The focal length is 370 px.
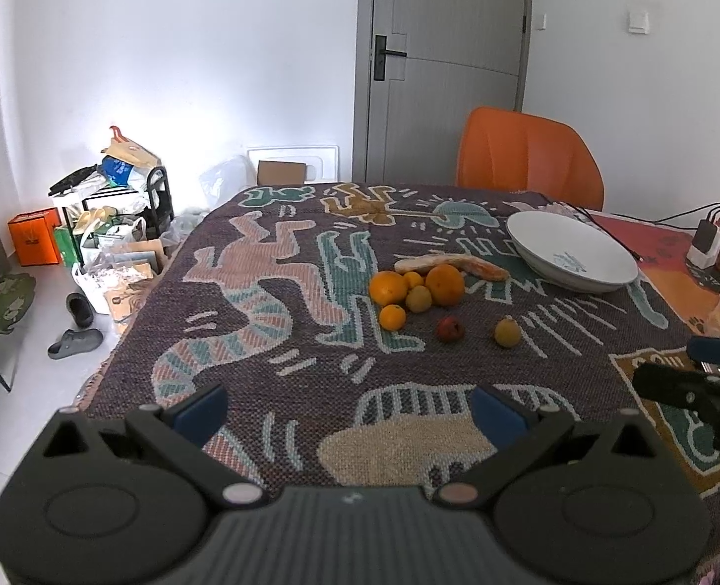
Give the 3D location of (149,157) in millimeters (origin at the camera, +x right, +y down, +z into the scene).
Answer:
(-1085, -702, 1588)

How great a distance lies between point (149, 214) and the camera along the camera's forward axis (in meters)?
1.63

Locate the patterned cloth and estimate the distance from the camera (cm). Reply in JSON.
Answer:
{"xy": [276, 283], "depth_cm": 39.2}

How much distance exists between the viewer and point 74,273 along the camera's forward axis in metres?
1.25

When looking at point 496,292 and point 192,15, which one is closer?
point 496,292

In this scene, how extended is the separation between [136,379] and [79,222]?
77.95 inches

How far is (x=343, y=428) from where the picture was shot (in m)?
0.25

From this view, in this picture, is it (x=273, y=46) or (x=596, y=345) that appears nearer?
(x=596, y=345)

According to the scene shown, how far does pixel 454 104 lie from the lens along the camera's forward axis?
65.89 inches

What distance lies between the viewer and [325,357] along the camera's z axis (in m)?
0.31

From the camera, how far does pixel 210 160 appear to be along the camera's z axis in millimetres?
1743

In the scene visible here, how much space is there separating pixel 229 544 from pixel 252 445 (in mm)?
207

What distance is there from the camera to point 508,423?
0.10 meters

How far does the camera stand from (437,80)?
5.244 ft

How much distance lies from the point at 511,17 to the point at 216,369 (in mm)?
2067

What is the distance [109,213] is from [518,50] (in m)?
2.34

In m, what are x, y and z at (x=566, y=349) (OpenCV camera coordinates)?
(0.209, 0.057, 0.328)

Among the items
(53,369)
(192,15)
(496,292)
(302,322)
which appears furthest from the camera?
(192,15)
